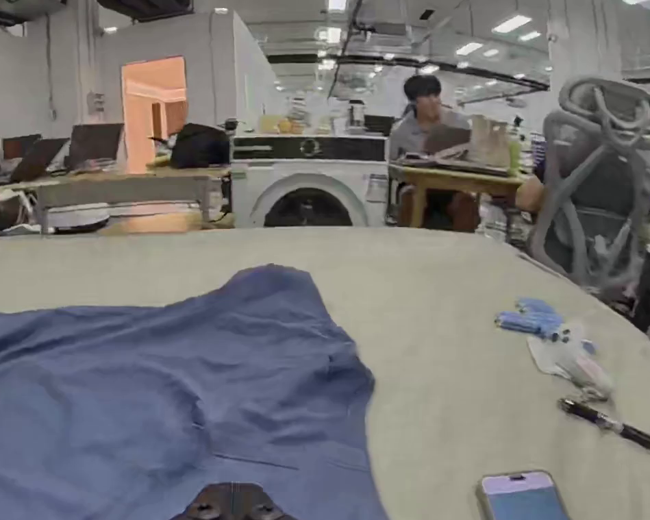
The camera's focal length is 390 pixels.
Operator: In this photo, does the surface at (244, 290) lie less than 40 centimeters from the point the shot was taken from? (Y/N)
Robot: N
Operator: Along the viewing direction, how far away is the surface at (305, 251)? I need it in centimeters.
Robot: I'd estimate 92.3 centimeters.
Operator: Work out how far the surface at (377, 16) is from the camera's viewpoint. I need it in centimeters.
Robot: 766.5 centimeters.
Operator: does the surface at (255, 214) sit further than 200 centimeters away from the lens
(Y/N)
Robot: N
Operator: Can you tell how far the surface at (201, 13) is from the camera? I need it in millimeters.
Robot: 5487 millimeters or so.
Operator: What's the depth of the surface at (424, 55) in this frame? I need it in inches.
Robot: I'd estimate 319.1 inches.
